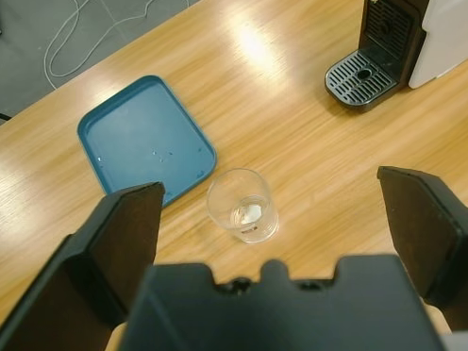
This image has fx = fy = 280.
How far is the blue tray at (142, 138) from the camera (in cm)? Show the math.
Physical size ≈ 17.2 cm
Edge pixels: (98, 179), (190, 116)
Apparent size = √((190 - 98)² + (179 - 116)²) = 112 px
Distance = focal length × physical size / apparent size = 280 × 17.2 / 112 = 43.0 cm
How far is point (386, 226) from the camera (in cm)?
34.4
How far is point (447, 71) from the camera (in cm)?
40.0
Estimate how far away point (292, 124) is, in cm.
41.7
